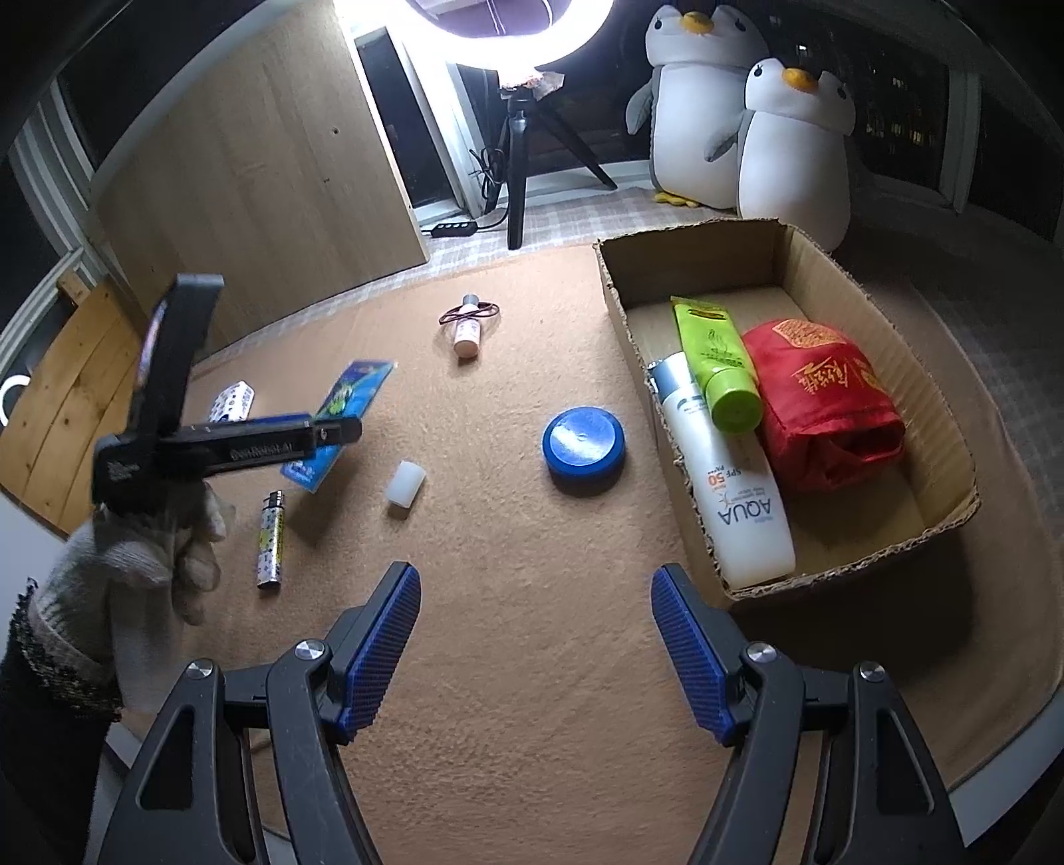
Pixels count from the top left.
### If the patterned lighter must end up exactly halfway across the photo, which way does it travel, right or left?
right

### Suppose you skip the patterned lighter except when it is nearer the camera than the red pouch. Do you skip the patterned lighter?
yes

### Seen from the camera, does reaching the blue round lid from its left put the hand between the patterned lighter and the blue round lid?
yes

### Going by the picture, should the red pouch be shifted right or left to make it less off-centre?
left

### Bucketing x into two bins where bin 0 is the right half, which does the red pouch fall in, column 0 or column 1?
column 0

